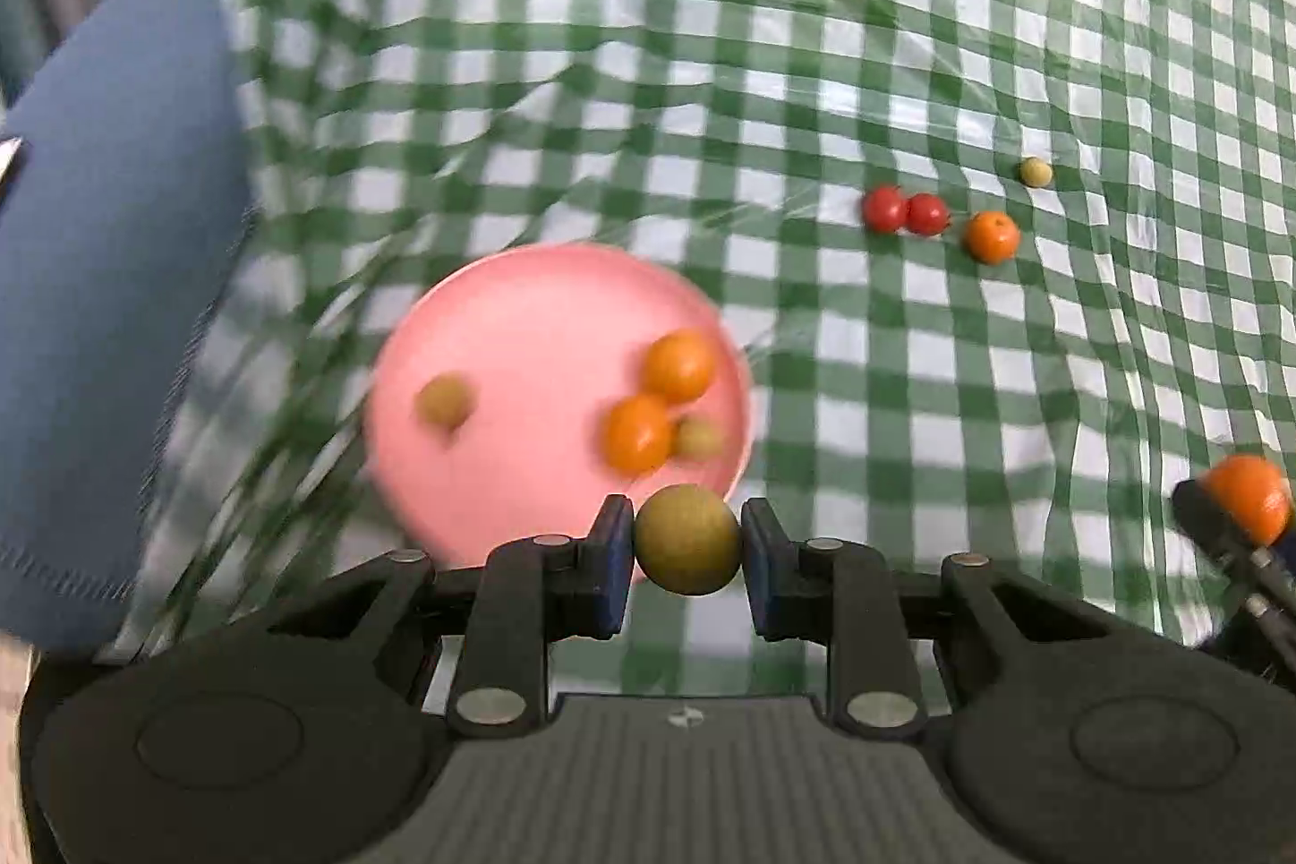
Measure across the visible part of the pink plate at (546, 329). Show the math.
True size ≈ 20.1 cm
Edge pixels: (367, 442), (731, 341)
Apparent size = √((731 − 367)² + (442 − 341)²) = 378 px
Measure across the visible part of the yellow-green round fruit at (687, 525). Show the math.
True size ≈ 2.3 cm
Edge pixels: (687, 484), (687, 594)
Apparent size = 594 − 484 = 110 px
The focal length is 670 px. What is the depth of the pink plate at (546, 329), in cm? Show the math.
Depth = focal length × true size ÷ apparent size = 670 × 20.1 ÷ 378 = 35.6 cm
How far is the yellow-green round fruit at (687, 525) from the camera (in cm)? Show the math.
Depth = focal length × true size ÷ apparent size = 670 × 2.3 ÷ 110 = 14.0 cm
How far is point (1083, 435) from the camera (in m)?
0.378
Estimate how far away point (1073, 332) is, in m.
0.433
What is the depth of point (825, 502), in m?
0.348
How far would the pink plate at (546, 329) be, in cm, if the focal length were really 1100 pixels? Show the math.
Depth = focal length × true size ÷ apparent size = 1100 × 20.1 ÷ 378 = 58.5 cm
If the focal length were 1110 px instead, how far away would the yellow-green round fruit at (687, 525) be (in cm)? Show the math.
Depth = focal length × true size ÷ apparent size = 1110 × 2.3 ÷ 110 = 23.2 cm
